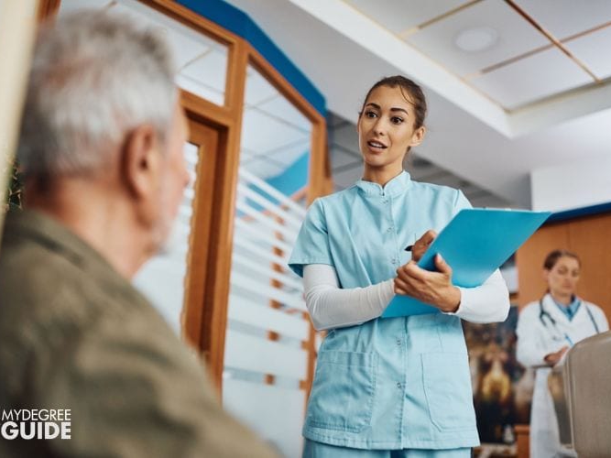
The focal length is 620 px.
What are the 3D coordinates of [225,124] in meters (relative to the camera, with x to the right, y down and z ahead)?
(-0.44, -0.58, 3.43)

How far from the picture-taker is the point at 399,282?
45.7 inches

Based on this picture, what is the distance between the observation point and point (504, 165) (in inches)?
215

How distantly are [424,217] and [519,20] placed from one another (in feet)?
9.40

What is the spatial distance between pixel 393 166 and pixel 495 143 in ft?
12.5

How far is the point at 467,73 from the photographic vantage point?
14.5ft

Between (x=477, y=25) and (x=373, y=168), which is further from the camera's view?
(x=477, y=25)

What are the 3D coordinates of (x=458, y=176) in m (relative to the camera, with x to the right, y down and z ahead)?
(1.45, -0.50, 5.84)

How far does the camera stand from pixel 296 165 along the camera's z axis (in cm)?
494

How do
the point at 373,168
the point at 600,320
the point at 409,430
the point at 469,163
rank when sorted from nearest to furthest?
the point at 409,430 → the point at 373,168 → the point at 600,320 → the point at 469,163

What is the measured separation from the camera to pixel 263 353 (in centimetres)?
352

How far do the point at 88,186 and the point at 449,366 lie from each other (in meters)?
0.93

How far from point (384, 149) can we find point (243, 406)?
7.23 ft

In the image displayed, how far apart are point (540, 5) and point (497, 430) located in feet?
18.7

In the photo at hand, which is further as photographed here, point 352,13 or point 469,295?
point 352,13

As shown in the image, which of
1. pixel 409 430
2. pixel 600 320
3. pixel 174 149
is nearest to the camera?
pixel 174 149

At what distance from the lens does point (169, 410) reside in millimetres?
417

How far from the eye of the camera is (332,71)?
418 cm

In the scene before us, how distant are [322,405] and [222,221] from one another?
6.98 ft

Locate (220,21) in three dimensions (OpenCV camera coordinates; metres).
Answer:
(-0.48, -1.18, 3.50)

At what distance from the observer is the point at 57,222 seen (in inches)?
20.3

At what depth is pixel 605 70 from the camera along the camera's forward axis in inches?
170
